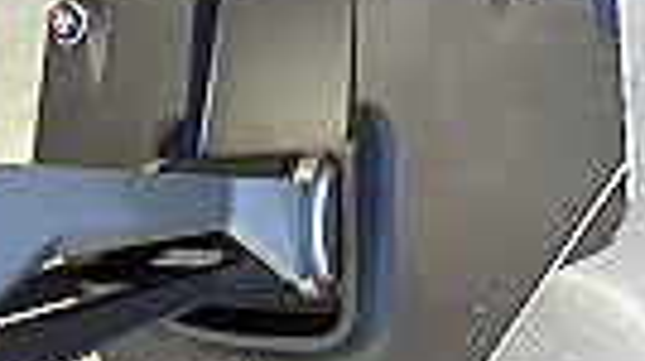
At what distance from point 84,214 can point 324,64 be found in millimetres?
348

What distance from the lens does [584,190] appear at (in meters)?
0.342

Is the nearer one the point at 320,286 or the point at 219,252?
the point at 219,252

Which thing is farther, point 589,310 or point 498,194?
point 589,310

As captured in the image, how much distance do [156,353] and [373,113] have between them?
33.3 centimetres

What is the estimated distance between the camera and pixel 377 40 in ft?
1.360

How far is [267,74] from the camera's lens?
1.626ft

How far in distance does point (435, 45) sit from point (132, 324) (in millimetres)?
335

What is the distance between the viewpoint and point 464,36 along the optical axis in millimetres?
391

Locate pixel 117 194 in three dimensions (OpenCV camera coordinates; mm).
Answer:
(-85, 6, 183)

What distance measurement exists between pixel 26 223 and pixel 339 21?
399 mm

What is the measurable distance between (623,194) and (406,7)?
0.810ft

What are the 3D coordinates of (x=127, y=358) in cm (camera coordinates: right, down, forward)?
(-21.0, 19.3, 46.9)

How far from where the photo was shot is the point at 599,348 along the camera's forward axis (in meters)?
0.593

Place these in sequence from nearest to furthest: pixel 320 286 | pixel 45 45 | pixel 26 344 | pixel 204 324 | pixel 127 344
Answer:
pixel 26 344
pixel 320 286
pixel 204 324
pixel 127 344
pixel 45 45

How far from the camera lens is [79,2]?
0.539 meters

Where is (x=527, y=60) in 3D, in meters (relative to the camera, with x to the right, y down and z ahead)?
(0.175, -0.103, 0.372)

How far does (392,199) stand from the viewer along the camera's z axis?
1.245 ft

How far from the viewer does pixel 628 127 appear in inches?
13.36

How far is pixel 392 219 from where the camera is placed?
1.235 ft

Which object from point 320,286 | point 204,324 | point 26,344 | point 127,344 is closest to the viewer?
point 26,344

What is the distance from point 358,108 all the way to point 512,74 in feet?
0.447
